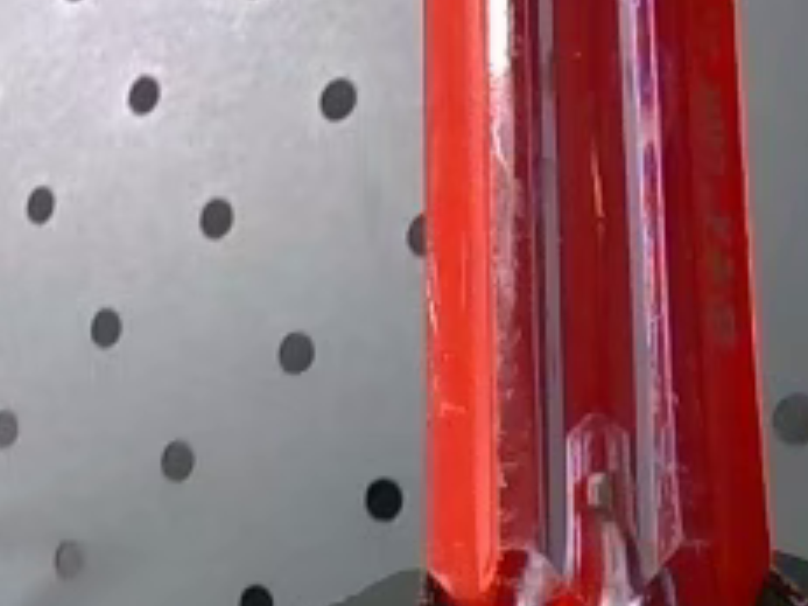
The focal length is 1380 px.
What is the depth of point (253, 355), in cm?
19.4
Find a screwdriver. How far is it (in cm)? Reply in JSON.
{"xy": [596, 415], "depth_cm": 9.8}
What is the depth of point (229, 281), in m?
0.197
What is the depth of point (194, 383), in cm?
19.9
